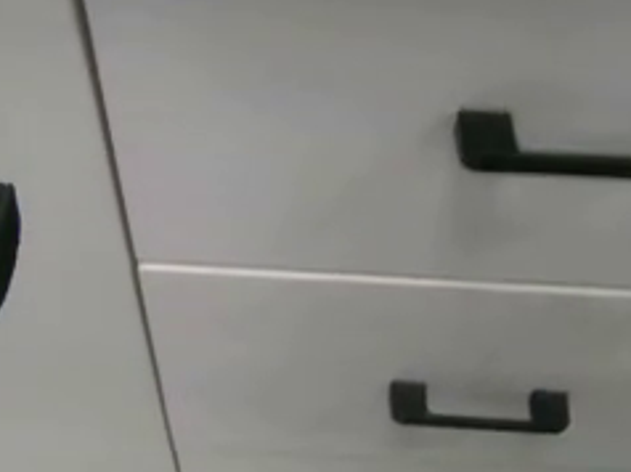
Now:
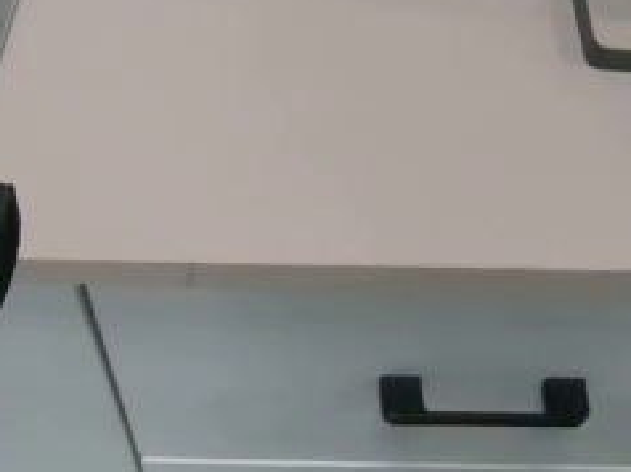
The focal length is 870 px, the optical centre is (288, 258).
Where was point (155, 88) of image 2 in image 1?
out of view
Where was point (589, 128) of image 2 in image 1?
out of view
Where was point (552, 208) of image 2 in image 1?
out of view
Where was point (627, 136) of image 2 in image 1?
out of view
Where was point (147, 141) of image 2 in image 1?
out of view
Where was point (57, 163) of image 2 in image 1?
out of view
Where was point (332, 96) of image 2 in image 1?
out of view
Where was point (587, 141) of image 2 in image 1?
out of view
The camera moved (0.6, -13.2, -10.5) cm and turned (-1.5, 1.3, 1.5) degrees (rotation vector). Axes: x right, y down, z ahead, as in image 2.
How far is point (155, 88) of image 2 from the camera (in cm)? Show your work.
Match in image 1: out of view, so can't triangulate
Depth by eye ≈ 38.6 cm
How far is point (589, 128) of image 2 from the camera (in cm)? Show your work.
Match in image 1: out of view, so can't triangulate
Depth by eye ≈ 37.4 cm
